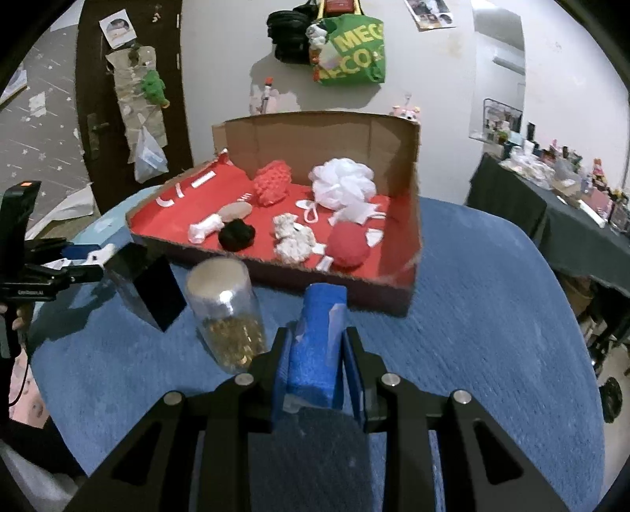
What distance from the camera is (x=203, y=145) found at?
1366mm

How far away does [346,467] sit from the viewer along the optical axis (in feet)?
0.356

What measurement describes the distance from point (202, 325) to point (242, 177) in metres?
0.379

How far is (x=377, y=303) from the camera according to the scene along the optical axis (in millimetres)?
192

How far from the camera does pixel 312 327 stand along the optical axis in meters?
0.116

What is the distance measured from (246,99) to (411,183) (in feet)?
4.284

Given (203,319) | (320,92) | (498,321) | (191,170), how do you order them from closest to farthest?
(203,319) < (498,321) < (191,170) < (320,92)

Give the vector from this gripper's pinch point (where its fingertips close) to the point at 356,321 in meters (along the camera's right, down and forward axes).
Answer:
(0.032, 0.004, 0.066)

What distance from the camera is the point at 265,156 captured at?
0.406 metres

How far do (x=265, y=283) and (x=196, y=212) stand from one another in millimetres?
209

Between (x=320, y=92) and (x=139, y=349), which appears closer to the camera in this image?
(x=139, y=349)

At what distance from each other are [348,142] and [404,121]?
0.099 meters

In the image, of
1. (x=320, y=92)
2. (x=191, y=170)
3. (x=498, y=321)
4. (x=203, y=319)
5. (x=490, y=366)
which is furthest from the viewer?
(x=320, y=92)

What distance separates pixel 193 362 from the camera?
166mm

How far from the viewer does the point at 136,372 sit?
0.496ft

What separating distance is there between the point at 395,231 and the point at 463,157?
3.550 ft

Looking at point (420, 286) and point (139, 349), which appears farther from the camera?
point (420, 286)

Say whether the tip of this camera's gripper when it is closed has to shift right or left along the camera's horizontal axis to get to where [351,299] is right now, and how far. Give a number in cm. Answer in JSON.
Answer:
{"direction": "right", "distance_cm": 2.9}

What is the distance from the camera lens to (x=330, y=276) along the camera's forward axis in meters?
0.180

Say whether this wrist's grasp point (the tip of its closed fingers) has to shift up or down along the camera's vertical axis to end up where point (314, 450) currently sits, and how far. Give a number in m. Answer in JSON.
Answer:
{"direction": "down", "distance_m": 0.071}

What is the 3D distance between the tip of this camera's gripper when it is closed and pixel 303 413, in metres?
0.056

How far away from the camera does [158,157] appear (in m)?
1.012

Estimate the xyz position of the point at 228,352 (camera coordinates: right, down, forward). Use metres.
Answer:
(-0.057, 0.052, 0.146)

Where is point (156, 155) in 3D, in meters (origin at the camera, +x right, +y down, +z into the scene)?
(-0.871, -0.647, 0.999)

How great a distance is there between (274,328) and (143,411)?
132 mm

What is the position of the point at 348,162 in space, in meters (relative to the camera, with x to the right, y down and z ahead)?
(0.048, -0.160, 0.321)

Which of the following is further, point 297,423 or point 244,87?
point 244,87
